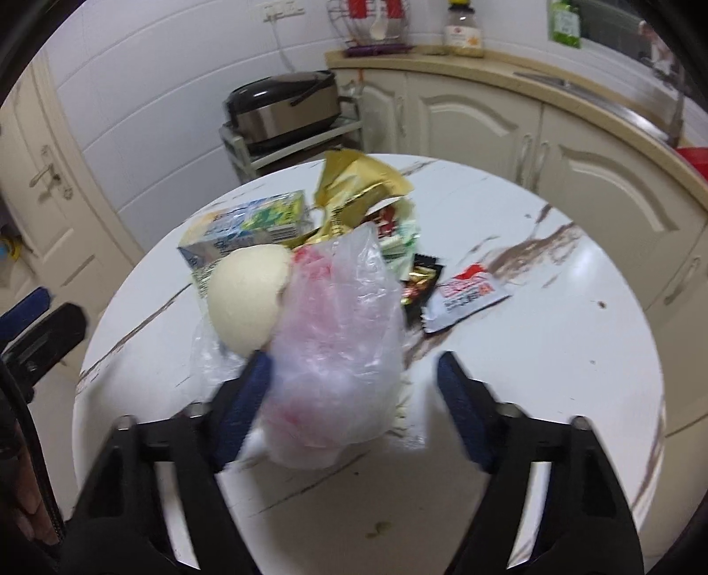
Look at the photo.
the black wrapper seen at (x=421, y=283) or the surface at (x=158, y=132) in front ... the black wrapper seen at (x=421, y=283)
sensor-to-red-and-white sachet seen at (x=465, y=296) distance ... 16.1 cm
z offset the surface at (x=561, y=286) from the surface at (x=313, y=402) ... 7.4 cm
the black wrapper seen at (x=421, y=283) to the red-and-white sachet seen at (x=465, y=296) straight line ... 3.0 cm
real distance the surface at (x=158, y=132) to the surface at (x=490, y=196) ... 99.7 cm
